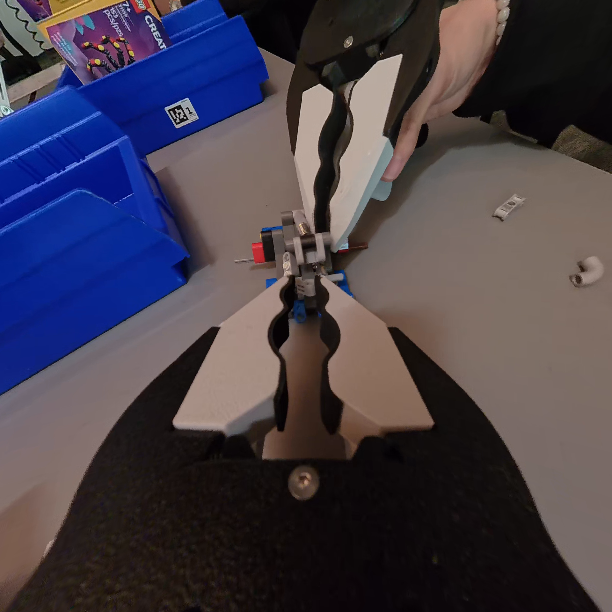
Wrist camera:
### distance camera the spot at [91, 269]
about 171 mm

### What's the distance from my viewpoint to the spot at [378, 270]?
about 191 mm

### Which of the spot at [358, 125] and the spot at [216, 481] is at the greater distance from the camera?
the spot at [358, 125]

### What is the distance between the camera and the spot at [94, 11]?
about 323 mm

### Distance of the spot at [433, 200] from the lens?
about 211 mm

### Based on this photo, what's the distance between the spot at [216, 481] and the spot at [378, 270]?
about 169 mm

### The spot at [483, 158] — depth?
about 221 mm

